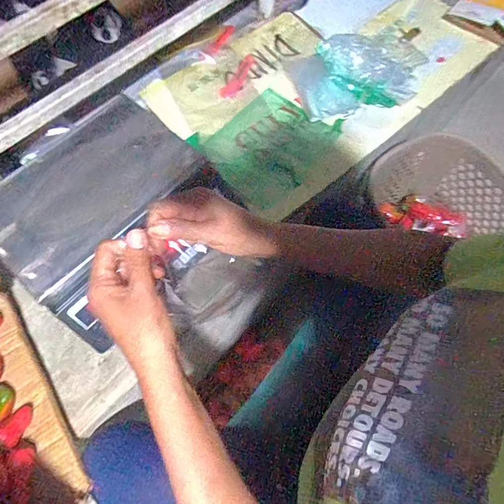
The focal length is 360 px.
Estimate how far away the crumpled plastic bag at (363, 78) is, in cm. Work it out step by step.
Opposite edges: (292, 83), (427, 58)
Actual size ≈ 29.6 cm
Size in pixels = √((427 − 292)² + (83 − 58)²) = 137 px
Depth = focal length × actual size ÷ size in pixels = 360 × 29.6 ÷ 137 = 77.8 cm
